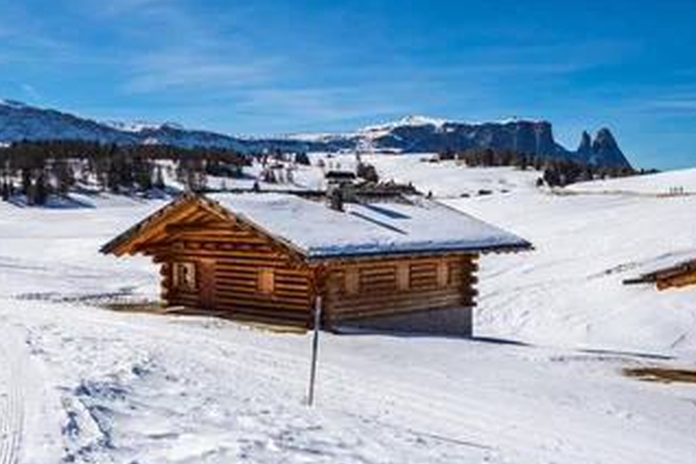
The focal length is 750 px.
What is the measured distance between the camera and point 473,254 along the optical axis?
1008 inches

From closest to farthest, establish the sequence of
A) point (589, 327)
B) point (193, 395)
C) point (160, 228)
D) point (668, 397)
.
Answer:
point (193, 395) < point (668, 397) < point (160, 228) < point (589, 327)

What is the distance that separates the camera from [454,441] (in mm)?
9280

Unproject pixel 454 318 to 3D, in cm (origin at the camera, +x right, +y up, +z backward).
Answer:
(359, -299, -2575)

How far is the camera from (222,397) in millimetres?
10214

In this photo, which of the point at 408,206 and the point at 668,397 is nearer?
the point at 668,397

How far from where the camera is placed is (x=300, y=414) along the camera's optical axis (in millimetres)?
9640

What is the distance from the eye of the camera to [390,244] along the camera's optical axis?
2226cm

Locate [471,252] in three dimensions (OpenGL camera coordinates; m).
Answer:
(4.06, -0.72, -25.06)

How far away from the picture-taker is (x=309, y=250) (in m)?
19.9

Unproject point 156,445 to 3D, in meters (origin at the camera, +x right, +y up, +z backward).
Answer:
(-1.95, -2.18, -7.40)

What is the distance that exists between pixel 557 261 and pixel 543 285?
24.4ft

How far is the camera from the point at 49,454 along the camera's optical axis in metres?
6.65

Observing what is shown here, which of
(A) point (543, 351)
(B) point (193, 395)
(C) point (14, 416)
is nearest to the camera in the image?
(C) point (14, 416)

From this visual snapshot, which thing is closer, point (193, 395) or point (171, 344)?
point (193, 395)

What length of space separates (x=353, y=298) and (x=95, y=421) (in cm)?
1429

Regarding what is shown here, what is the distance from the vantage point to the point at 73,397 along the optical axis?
8927 millimetres

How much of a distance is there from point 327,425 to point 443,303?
54.6 feet

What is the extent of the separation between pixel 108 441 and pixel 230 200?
1624cm

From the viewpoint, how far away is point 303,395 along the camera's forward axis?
440 inches

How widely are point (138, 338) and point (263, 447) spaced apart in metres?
8.29

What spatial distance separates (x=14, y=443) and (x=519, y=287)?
3190cm

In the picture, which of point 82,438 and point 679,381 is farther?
point 679,381
